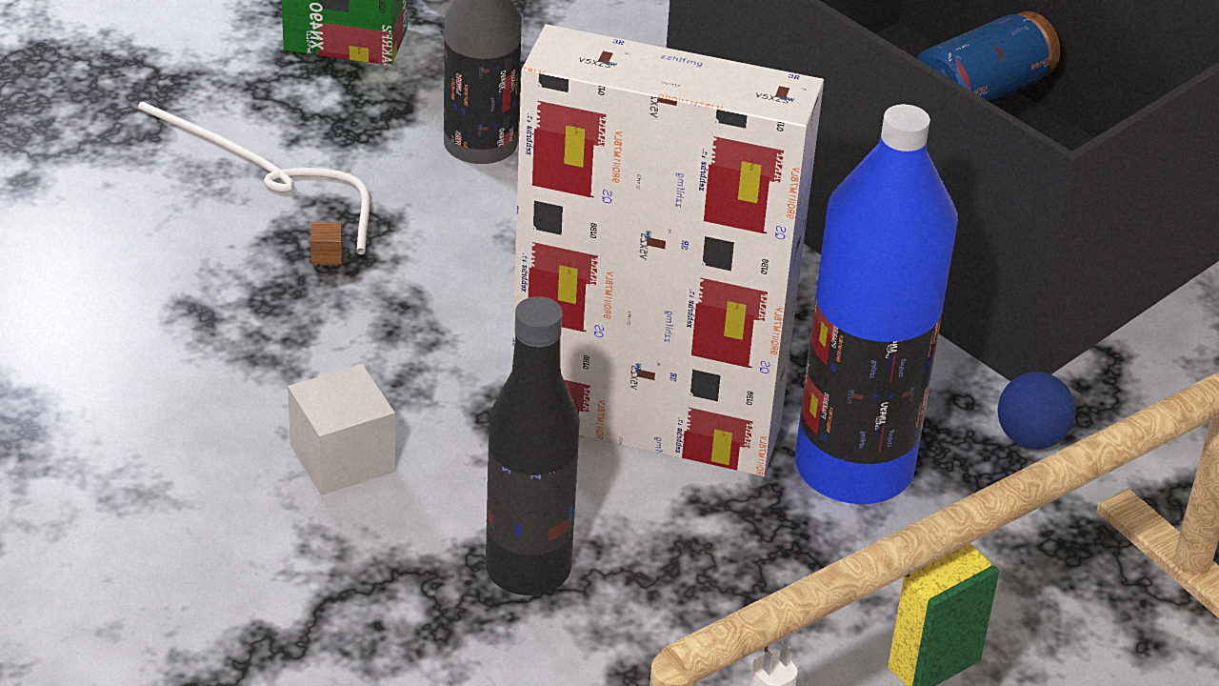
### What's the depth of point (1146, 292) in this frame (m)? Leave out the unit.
2.06

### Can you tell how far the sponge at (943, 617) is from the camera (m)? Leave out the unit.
1.62

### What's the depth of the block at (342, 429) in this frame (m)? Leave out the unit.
1.84

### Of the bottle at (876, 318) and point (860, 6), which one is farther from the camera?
point (860, 6)

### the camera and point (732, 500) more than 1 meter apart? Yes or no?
yes

